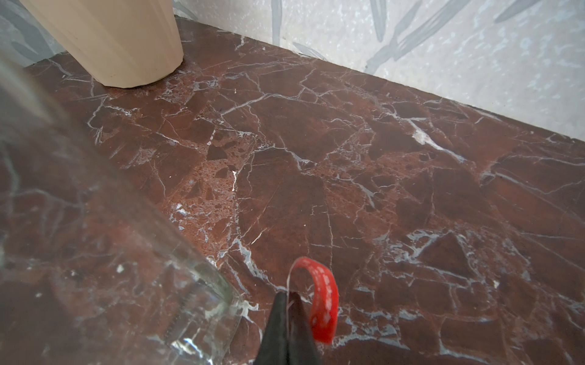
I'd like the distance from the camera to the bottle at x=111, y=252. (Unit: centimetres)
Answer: 19.0 centimetres
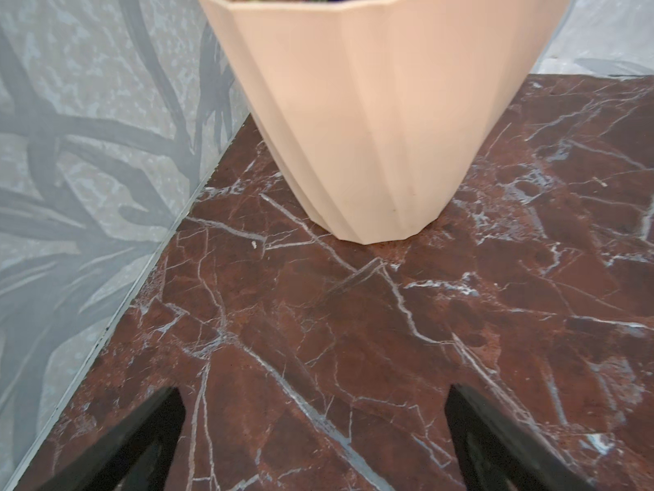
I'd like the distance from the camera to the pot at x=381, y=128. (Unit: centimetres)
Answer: 13.0 centimetres
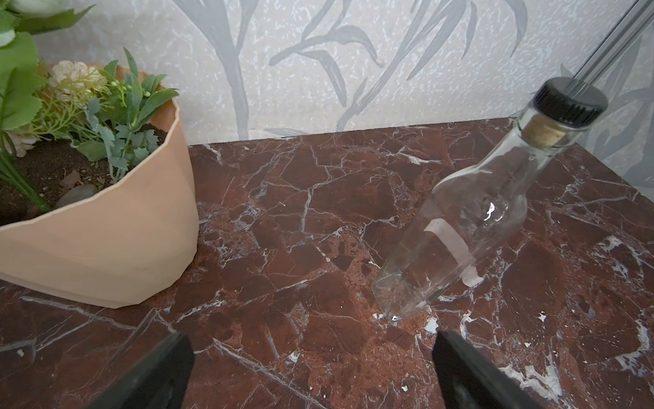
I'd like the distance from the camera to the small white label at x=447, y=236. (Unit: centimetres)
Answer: 20.2 centimetres
